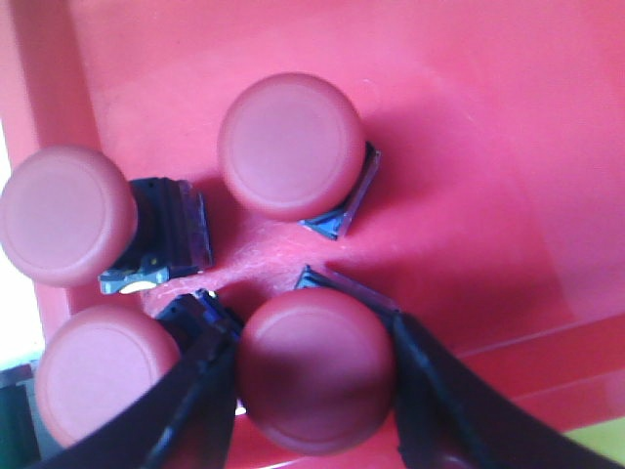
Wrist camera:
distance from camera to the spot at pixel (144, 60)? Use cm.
Approx. 21.4cm.

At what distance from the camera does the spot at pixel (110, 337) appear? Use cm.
Approx. 12.1cm.

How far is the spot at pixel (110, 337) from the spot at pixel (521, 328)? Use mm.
Approx. 142mm.

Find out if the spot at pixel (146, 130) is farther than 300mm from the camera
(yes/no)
No.

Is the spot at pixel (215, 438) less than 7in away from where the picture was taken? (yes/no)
Yes.

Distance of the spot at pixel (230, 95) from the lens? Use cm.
Approx. 20.7cm.

